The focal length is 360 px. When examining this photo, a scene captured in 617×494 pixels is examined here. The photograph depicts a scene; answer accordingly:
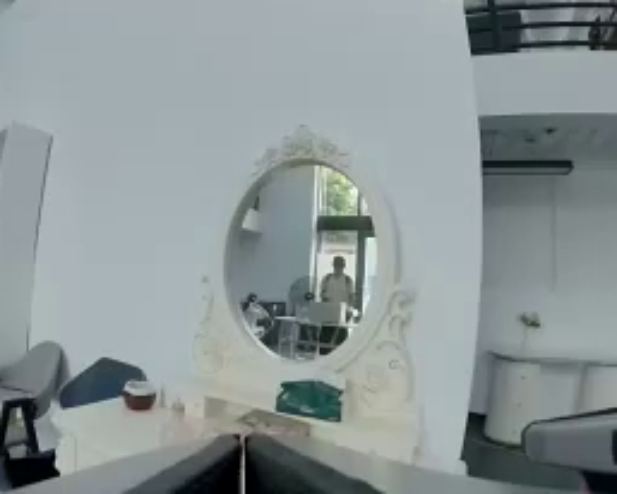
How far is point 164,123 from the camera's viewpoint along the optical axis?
1270 mm

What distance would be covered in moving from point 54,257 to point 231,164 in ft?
3.447

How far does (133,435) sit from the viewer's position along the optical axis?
29.05 inches

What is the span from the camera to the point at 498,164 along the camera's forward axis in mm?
3155

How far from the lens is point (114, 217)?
4.292 ft

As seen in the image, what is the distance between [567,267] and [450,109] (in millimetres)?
2693

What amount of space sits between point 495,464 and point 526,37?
125.92 inches

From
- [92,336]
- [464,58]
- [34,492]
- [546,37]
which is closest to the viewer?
[34,492]

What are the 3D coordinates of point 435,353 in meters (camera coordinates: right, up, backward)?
(0.306, -0.249, -0.840)

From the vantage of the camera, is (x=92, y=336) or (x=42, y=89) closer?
(x=92, y=336)

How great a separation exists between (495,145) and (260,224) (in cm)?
278.5

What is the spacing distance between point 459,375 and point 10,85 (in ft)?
10.100

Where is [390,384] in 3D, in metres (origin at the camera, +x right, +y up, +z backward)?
(0.203, -0.328, -0.845)

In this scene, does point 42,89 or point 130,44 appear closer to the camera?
point 130,44

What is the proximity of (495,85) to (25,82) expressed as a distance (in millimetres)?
3370

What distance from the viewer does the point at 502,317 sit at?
9.755 feet

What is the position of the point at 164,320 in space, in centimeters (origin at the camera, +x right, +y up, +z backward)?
(-48.1, -24.9, -113.9)

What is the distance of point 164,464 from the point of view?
7.8 cm

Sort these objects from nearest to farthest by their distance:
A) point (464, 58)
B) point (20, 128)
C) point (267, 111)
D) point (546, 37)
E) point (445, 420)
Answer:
1. point (445, 420)
2. point (464, 58)
3. point (267, 111)
4. point (20, 128)
5. point (546, 37)

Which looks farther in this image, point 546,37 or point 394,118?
point 546,37

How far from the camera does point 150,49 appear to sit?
1.385m

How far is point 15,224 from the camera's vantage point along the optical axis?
4.662 feet

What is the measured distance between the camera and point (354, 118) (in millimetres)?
998
